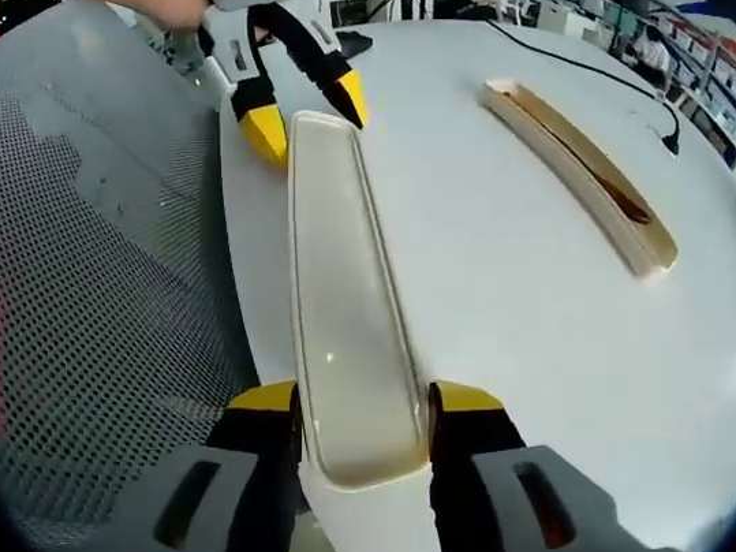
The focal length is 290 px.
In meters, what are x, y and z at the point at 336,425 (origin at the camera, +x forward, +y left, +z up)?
(0.106, 0.012, -0.061)

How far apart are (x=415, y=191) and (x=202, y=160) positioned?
233mm

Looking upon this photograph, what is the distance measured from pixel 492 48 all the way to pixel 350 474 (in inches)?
22.79

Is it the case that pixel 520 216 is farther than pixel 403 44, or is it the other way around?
pixel 403 44

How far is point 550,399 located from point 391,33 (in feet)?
1.864

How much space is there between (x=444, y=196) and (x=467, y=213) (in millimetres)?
21

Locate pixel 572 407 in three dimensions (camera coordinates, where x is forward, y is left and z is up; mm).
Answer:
(115, -111, -73)

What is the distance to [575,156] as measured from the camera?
0.621 ft

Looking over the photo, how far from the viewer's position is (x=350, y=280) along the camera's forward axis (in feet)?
0.481

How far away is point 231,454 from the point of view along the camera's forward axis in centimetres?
5.8

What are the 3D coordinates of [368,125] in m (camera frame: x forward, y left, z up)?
(0.228, -0.001, 0.131)

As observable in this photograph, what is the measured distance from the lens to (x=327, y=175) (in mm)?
179

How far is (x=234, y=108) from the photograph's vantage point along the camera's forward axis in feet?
0.473

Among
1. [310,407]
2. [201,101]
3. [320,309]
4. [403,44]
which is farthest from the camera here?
[403,44]

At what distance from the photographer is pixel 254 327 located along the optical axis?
5.82 inches

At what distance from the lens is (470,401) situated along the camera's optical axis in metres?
0.092

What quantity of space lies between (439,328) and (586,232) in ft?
0.453

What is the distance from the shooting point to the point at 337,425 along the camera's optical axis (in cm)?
10.6

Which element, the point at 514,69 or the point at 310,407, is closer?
the point at 310,407

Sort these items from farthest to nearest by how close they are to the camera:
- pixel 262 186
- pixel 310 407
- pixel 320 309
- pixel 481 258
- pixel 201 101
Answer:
pixel 201 101 → pixel 262 186 → pixel 481 258 → pixel 320 309 → pixel 310 407

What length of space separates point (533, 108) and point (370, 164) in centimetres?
18.7

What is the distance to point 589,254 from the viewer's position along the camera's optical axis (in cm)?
15.7
